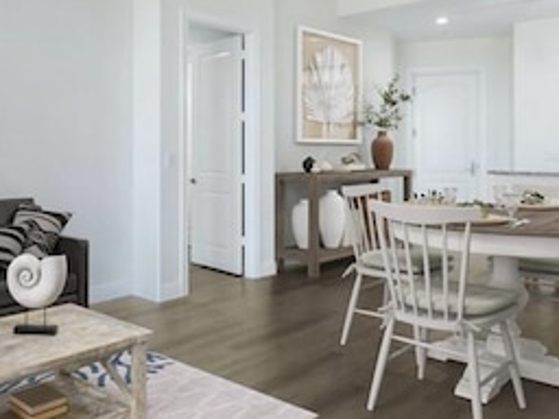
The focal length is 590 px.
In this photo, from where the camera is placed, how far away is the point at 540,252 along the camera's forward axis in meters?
2.72

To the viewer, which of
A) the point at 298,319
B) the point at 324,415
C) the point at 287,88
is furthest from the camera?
the point at 287,88

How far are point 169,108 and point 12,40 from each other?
125 centimetres

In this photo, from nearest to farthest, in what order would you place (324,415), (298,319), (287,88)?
(324,415)
(298,319)
(287,88)

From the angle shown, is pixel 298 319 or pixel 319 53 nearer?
pixel 298 319

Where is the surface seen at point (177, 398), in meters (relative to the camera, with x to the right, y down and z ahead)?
(-0.49, 0.89, 2.88)

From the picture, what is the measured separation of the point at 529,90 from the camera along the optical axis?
21.5ft

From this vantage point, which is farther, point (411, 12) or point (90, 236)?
point (411, 12)

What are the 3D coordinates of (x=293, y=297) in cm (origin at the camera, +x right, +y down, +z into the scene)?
(9, 69, 485)

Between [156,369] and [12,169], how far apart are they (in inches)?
73.8

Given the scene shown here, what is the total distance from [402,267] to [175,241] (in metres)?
2.19

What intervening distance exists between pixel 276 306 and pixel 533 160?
363 cm

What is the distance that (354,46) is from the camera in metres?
6.72

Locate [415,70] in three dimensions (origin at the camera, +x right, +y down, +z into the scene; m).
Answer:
(1.81, -1.90, 8.00)

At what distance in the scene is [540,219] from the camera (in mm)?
3097

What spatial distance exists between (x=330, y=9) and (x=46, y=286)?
4918 mm

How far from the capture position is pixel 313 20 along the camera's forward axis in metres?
6.17

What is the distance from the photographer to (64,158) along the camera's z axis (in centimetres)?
436

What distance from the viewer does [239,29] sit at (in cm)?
523

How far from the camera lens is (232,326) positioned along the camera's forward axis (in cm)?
407

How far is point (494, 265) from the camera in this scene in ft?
10.9

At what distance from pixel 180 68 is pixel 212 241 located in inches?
75.5

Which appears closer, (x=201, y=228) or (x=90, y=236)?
(x=90, y=236)
